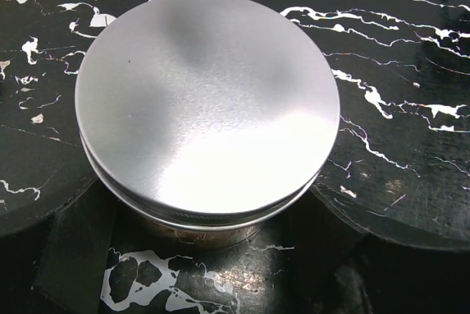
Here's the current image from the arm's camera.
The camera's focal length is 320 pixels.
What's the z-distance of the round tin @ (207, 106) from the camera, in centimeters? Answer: 9.5 cm
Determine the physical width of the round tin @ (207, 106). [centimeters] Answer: 8.3 cm
